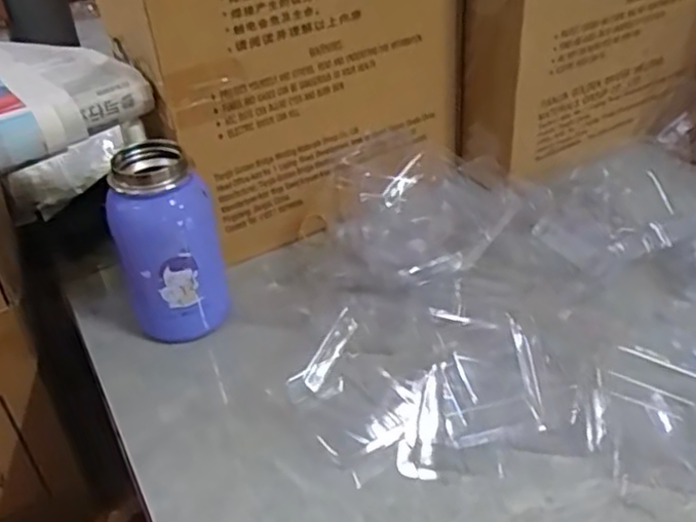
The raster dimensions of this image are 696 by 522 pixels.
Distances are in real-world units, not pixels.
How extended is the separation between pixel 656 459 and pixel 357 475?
0.602 feet

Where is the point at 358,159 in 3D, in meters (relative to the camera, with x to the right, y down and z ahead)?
(0.010, -0.094, 0.649)

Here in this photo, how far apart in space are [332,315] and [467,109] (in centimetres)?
27.5

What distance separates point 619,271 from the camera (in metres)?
0.544

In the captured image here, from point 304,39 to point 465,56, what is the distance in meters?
0.171

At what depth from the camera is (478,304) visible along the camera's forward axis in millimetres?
534

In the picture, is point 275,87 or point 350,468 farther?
point 275,87

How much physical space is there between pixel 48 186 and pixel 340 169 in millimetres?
317

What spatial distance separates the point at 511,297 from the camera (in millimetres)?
539

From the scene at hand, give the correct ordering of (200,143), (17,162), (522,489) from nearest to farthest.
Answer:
(522,489) < (17,162) < (200,143)

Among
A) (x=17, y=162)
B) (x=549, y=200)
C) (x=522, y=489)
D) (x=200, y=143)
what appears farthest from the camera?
(x=549, y=200)

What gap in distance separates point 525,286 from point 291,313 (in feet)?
0.607

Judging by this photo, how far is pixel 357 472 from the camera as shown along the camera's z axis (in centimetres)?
43.7

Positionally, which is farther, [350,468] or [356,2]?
[356,2]

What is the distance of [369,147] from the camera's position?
2.131 ft

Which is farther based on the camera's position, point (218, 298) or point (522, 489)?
point (218, 298)

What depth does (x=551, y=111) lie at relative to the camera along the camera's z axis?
2.173 feet

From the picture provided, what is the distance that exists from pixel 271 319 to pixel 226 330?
36 mm

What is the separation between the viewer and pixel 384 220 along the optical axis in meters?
0.584

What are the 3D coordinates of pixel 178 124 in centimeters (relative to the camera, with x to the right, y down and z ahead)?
(-13.1, -10.5, 53.6)

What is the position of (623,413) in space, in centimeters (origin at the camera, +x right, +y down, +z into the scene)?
(18.1, 10.0, 45.9)

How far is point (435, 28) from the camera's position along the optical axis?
2.050 ft

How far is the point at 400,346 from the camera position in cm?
52.1
